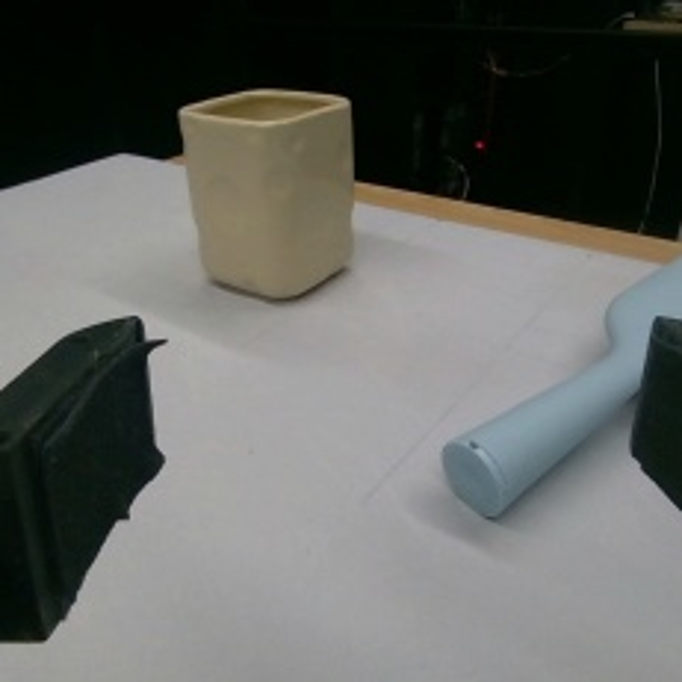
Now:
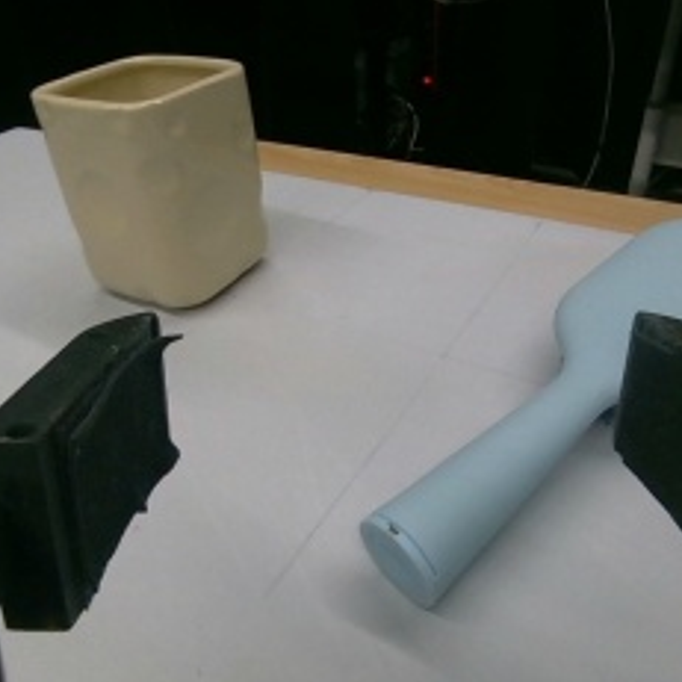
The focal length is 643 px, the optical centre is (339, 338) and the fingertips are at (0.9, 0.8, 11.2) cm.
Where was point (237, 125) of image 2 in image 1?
[342, 149]
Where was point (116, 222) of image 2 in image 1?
[236, 221]
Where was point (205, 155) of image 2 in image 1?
[315, 170]
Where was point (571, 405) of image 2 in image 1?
[614, 382]
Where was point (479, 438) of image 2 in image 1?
[540, 394]
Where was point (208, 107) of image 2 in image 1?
[321, 131]
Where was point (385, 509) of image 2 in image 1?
[465, 435]
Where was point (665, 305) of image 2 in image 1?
out of view
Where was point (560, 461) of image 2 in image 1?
[599, 428]
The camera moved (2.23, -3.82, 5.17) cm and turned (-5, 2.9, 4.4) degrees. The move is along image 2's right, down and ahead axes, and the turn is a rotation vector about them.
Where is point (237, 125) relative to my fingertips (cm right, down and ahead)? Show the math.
In image 1: (342, 149)
Lens distortion: small
With the camera's turn undone = (342, 149) rotated by (5, -2.9, -4.4) degrees = (292, 88)
Parallax in x = 292 - 237 = 55 px
Pixels from centre = 292 - 339 = -47 px
Depth = (focal length * move right - pixels from centre * move ahead) / parallax = (643 * 2.23 - (-47) * 5.17) / 55 = (1433.89 - (-242.99)) / 55 = 1676.88 / 55 = 30.5 cm
Right of the camera = (x - centre x) * depth / focal length = (237 - 339) * 30.5 / 643 = -4.8 cm
Down from the camera = (y - centre y) * depth / focal length = (125 - 338) * 30.5 / 643 = -10.1 cm
From the fingertips = (right, down, depth) - fingertips = (-4.8, -10.1, 30.5) - (0.9, 0.8, 11.2) = (-5.7, -10.9, 19.3) cm
Is that point where the fingertips would close? no
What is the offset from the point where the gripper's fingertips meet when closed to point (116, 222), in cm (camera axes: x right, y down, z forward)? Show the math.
In image 1: (236, 221)
Lens distortion: small
With the camera's turn undone = (236, 221) rotated by (5, -2.9, -4.4) degrees = (189, 170)
Parallax in x = 189 - 116 = 73 px
Pixels from centre = 189 - 339 = -150 px
Depth = (focal length * move right - pixels from centre * move ahead) / parallax = (643 * 2.23 - (-150) * 5.17) / 73 = (1433.89 - (-775.5)) / 73 = 2209.39 / 73 = 30.3 cm
Right of the camera = (x - centre x) * depth / focal length = (116 - 339) * 30.3 / 643 = -10.5 cm
Down from the camera = (y - centre y) * depth / focal length = (222 - 338) * 30.3 / 643 = -5.5 cm
From the fingertips = (right, down, depth) - fingertips = (-10.5, -5.5, 30.3) - (0.9, 0.8, 11.2) = (-11.4, -6.3, 19.1) cm
Is that point where the fingertips would close? no
